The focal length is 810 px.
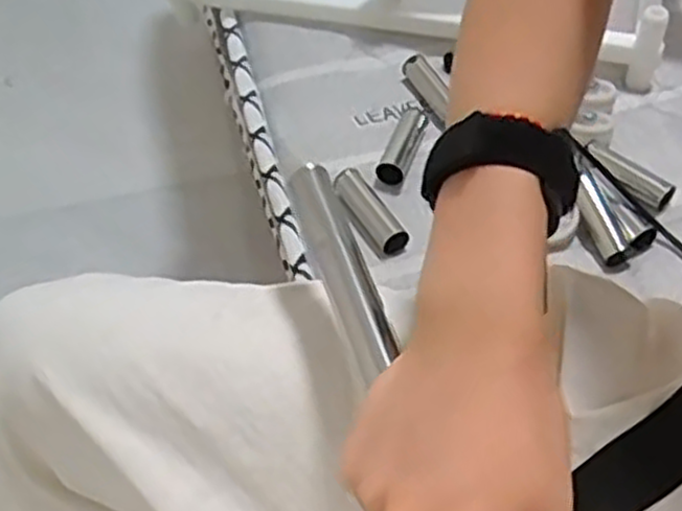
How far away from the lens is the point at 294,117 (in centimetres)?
69.6

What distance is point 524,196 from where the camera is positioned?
12.08 inches

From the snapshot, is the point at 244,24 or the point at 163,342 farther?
the point at 244,24

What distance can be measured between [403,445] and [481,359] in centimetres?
4.1

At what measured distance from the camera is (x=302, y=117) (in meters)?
0.70

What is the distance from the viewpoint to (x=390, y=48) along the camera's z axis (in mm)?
727

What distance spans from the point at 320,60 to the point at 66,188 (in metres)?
1.27

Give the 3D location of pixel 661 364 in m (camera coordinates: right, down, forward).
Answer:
(0.144, 0.049, 0.353)

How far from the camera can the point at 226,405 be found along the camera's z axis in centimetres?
41.3

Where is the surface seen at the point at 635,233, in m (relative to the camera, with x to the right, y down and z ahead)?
(0.209, -0.016, 0.563)

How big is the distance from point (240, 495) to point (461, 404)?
0.18 meters

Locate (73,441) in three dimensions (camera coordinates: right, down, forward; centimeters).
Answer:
(-14.2, 10.0, 44.6)

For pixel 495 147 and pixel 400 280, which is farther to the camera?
pixel 400 280

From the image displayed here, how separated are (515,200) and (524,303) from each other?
0.04 meters

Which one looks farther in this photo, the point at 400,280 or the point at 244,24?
the point at 244,24

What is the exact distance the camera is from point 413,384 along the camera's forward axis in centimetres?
29.7

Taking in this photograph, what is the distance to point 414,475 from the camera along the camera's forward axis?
0.902 ft

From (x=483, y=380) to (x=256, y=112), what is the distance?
0.47m

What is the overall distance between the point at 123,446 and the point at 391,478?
187 millimetres

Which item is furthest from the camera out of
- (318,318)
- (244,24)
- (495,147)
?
(244,24)

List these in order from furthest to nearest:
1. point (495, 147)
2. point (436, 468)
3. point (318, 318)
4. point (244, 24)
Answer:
1. point (244, 24)
2. point (318, 318)
3. point (495, 147)
4. point (436, 468)

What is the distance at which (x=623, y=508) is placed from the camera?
1.072ft

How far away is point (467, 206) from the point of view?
1.024 ft
